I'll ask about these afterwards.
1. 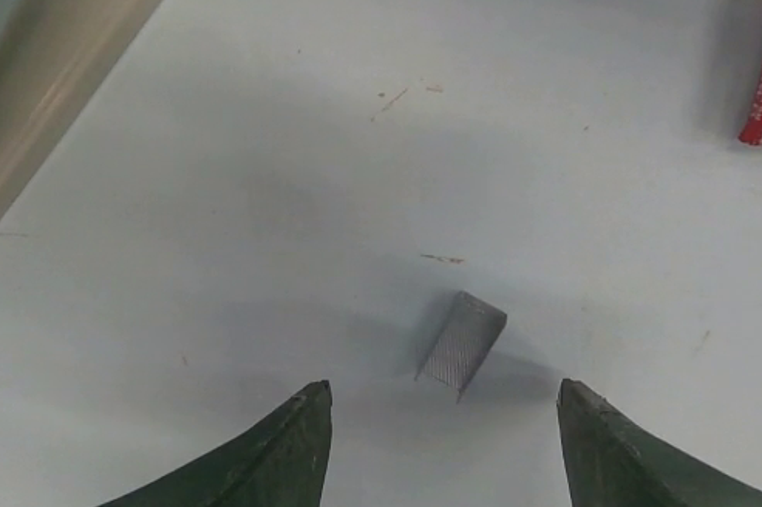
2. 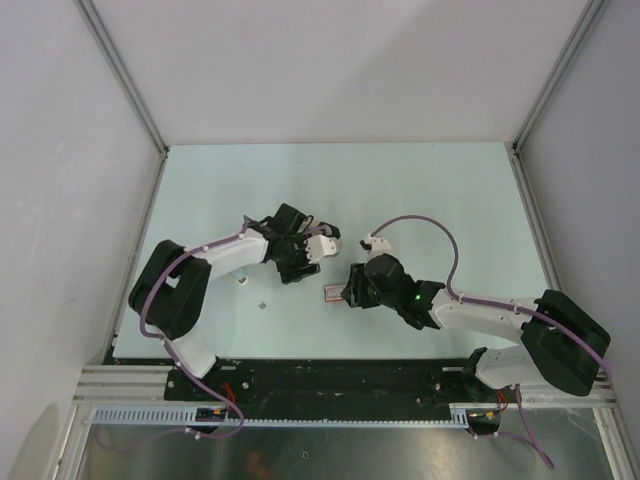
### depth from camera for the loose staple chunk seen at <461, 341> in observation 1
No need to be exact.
Roughly 6 inches.

